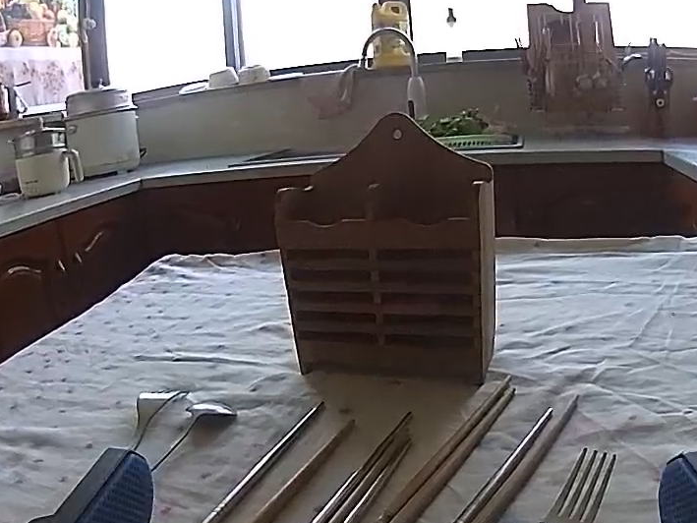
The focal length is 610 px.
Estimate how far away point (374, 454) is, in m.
0.335
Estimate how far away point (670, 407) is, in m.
0.352
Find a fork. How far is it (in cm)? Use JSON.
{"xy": [568, 522], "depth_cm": 26.6}
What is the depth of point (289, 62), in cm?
221.5
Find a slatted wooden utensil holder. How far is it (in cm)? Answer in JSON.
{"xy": [388, 238], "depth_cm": 40.4}
